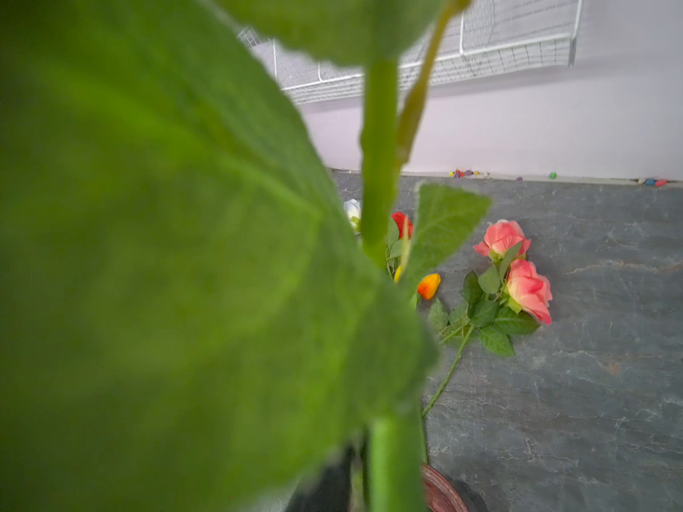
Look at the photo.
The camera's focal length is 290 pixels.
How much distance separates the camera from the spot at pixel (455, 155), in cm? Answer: About 60.5 centimeters.
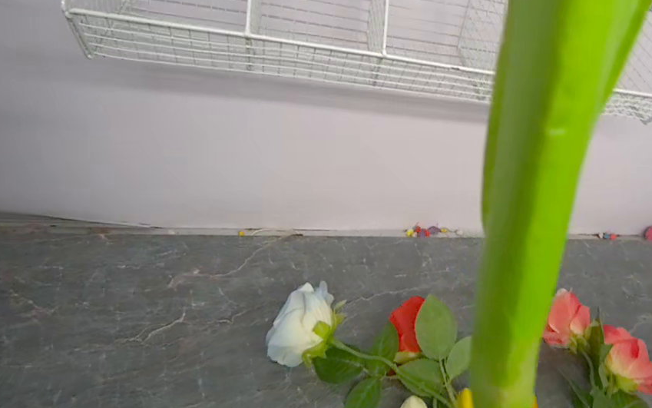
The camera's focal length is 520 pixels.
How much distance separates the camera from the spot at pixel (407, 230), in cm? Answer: About 77.3 centimeters.
